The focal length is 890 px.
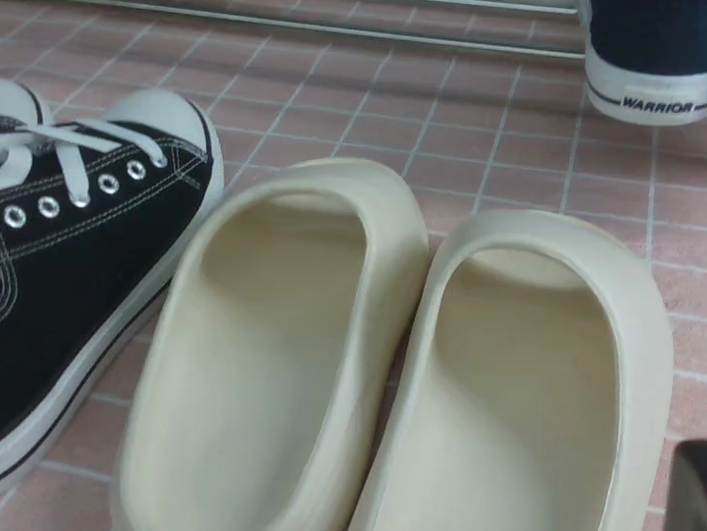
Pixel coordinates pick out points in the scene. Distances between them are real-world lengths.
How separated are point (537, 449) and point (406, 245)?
0.354 feet

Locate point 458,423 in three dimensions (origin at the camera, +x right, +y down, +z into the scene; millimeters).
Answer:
(42, 63, 353)

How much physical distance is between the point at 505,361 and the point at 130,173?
20.5cm

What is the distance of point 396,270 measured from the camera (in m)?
0.386

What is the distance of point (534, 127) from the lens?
0.574 metres

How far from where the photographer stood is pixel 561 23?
2.233 feet

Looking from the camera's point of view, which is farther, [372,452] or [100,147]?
[100,147]

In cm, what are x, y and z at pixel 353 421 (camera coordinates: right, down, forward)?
(0.0, 6.0, 34.2)

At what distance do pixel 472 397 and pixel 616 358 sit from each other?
0.062 metres

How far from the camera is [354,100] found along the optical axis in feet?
1.999

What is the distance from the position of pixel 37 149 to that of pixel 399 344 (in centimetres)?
19.3

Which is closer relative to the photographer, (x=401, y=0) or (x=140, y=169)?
(x=140, y=169)

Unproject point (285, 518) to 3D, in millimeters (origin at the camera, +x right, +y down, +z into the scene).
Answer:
(-24, 88, 307)

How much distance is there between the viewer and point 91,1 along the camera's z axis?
0.730 m

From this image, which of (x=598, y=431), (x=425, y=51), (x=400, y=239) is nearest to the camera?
(x=598, y=431)

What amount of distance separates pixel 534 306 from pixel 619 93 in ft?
0.380

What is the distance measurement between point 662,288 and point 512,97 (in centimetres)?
20.6

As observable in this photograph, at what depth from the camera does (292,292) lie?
0.418 meters

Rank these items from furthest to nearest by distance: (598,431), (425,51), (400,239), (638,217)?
1. (425,51)
2. (638,217)
3. (400,239)
4. (598,431)

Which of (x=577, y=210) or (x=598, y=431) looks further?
(x=577, y=210)

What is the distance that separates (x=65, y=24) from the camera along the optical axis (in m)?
0.717

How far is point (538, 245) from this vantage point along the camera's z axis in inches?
13.17

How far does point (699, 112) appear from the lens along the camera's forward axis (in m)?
0.434
